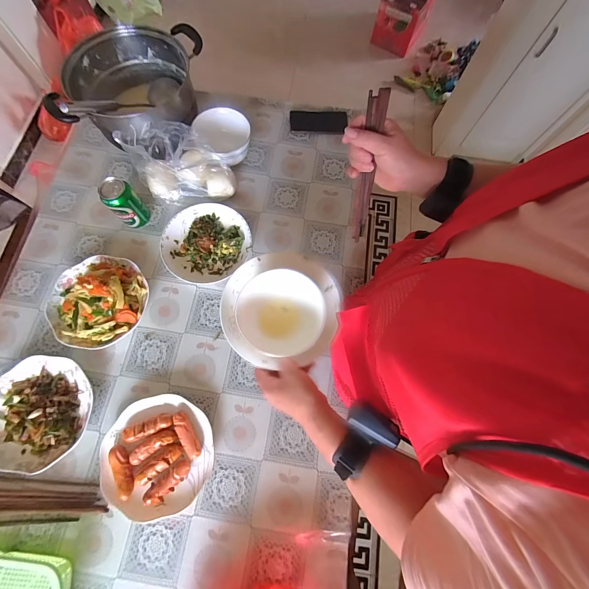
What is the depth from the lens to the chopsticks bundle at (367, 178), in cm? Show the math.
Edges: (380, 87), (354, 238)
Actual size across the view: about 25.3 cm
Size in pixels = sqrt((380 - 354)^2 + (238 - 87)^2) = 153 px
Focal length: about 290 px
Distance = focal length * actual size / size in pixels = 290 * 25.3 / 153 = 48.0 cm
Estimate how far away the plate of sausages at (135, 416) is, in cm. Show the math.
Edges: (159, 394), (158, 520)
Actual size across the view: about 23.4 cm
Size in pixels = sqrt((159 - 158)^2 + (520 - 394)^2) = 126 px
Distance = focal length * actual size / size in pixels = 290 * 23.4 / 126 = 53.9 cm
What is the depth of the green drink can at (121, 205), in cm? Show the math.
Edges: (102, 181), (147, 223)
Actual size across the view: about 13.9 cm
Size in pixels = sqrt((147 - 102)^2 + (223 - 181)^2) = 62 px
Distance = focal length * actual size / size in pixels = 290 * 13.9 / 62 = 65.0 cm
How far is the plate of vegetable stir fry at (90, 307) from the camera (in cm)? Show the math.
Edges: (47, 302), (147, 302)
Actual size across the view: about 21.0 cm
Size in pixels = 147 - 47 = 100 px
Distance = focal length * actual size / size in pixels = 290 * 21.0 / 100 = 60.9 cm
